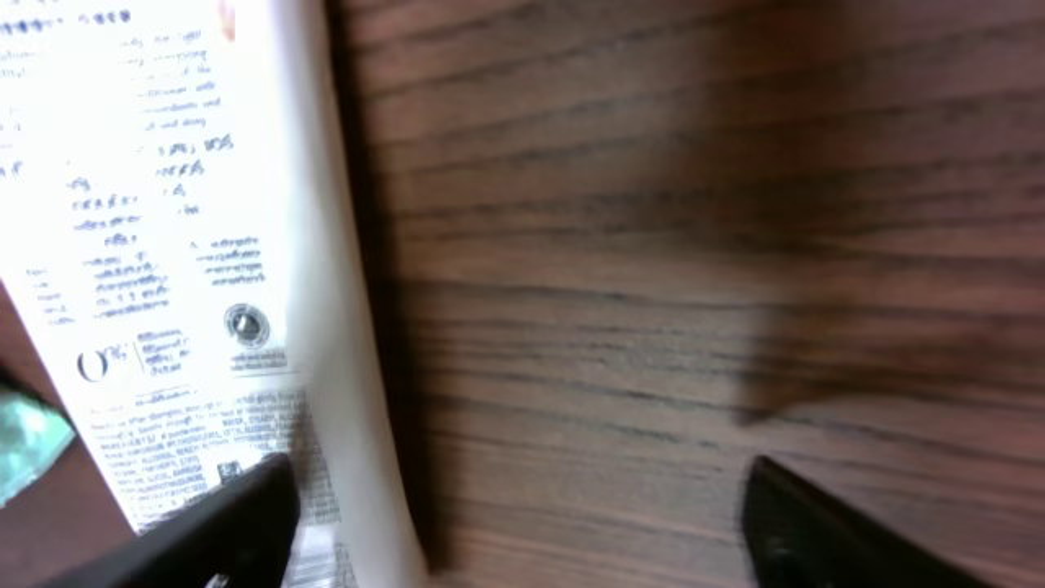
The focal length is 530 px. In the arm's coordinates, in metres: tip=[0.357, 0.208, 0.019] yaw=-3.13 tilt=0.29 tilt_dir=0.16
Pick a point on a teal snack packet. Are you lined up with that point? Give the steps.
Teal snack packet: at (38, 433)
Spot straight below the gripper: (551, 395)
Offset right in the image ≈ -0.187 m
Offset up in the image ≈ -0.056 m
Image right, in the arm's axes = (cos(yaw), sin(yaw)) = (cos(-3.13), sin(-3.13)) = (-1.000, -0.012)
Image up, in the arm's axes = (-sin(yaw), cos(yaw)) = (0.012, -1.000)
Move = offset right * image right + offset up * image up = -0.187 * (-1.000, -0.012) + (-0.056) * (0.012, -1.000) = (0.186, 0.058) m
Goal = tip + move = (0.357, 0.208) + (0.186, 0.058) = (0.543, 0.266) m
Length of the move = sqrt(0.186^2 + 0.058^2) = 0.195 m
Lined up (within 0.02 m)? 0.195 >= 0.02, so no
